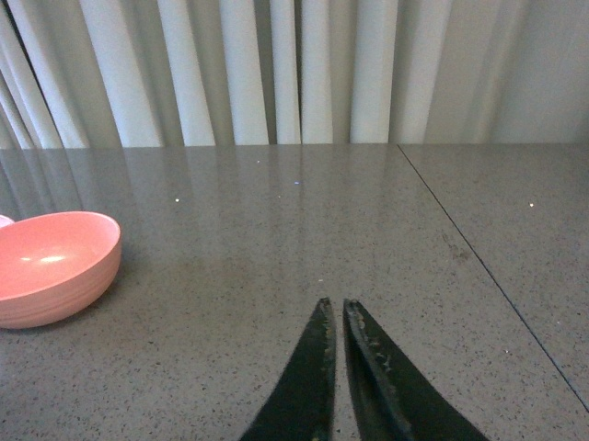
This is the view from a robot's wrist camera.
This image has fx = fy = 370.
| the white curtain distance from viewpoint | 0.677 m. |
